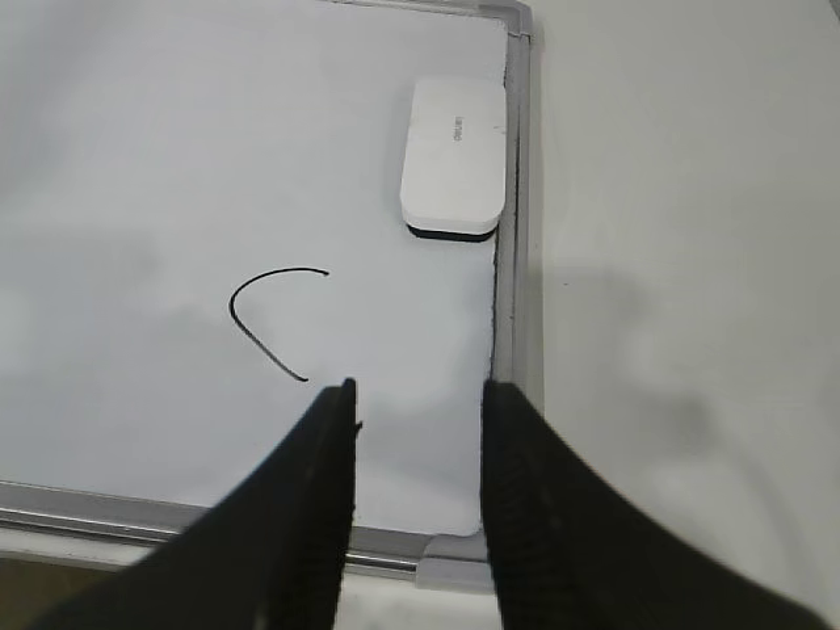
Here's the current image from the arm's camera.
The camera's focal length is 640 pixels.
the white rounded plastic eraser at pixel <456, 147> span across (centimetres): 6.1
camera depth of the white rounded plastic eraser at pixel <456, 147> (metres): 0.395
